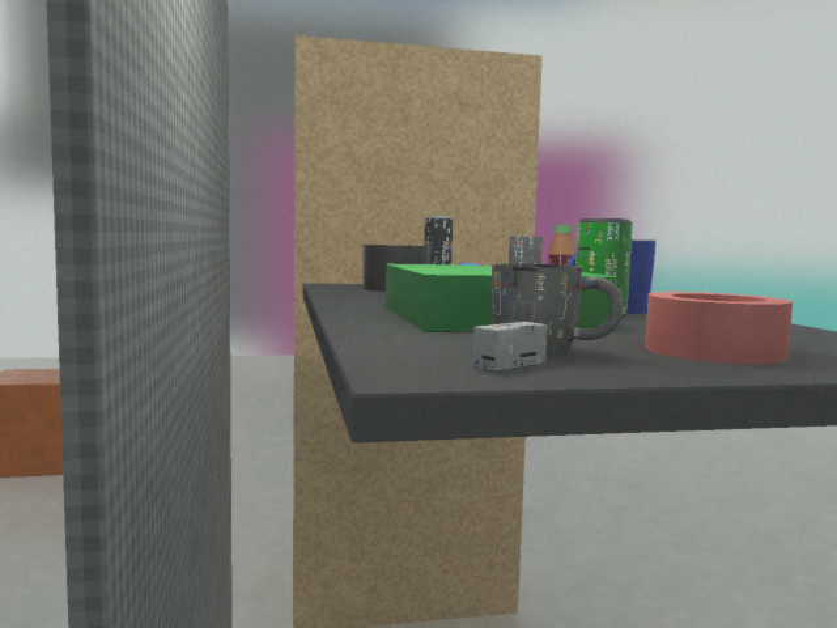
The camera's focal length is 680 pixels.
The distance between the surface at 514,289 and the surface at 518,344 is 63 mm.
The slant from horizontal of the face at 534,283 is 89°.
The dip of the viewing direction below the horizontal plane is 6°.
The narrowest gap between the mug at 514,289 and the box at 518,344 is 11 mm.
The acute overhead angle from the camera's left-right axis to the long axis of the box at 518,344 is 41°.
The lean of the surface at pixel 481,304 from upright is 0°.
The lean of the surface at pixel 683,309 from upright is 0°.
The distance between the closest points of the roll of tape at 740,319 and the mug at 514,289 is 48 mm.
